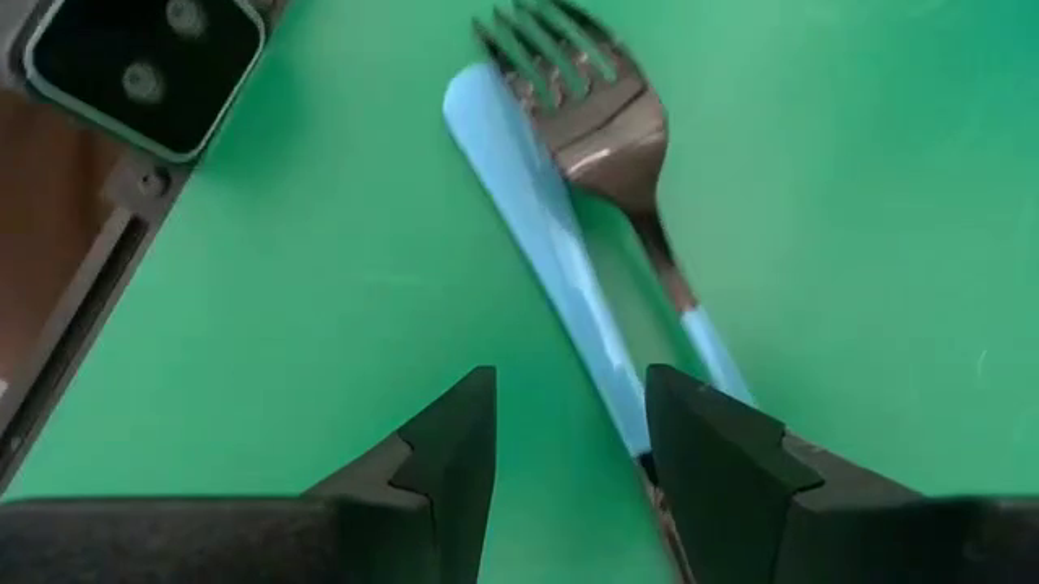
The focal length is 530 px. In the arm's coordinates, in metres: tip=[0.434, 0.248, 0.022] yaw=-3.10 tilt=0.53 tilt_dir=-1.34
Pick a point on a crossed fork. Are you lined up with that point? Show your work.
Crossed fork: pixel (609, 138)
Spot straight below the gripper: (573, 383)
Error right in the image ≈ 0.008 m
Error up in the image ≈ 0.053 m
Image right, in the arm's axes = (cos(yaw), sin(yaw)) = (cos(-3.10), sin(-3.10)) = (-0.999, -0.042)
Image up, in the arm's axes = (-sin(yaw), cos(yaw)) = (0.042, -0.999)
Move = error right × image right + error up × image up = 0.008 × (-0.999, -0.042) + 0.053 × (0.042, -0.999) = (-0.006, -0.053) m
New position = tip + move = (0.434, 0.248) + (-0.006, -0.053) = (0.428, 0.195) m
Distance to move = √((-0.006)² + (-0.053)²) = 0.053 m
Lined up (within 0.02 m)? 0.053 ≥ 0.02, so no
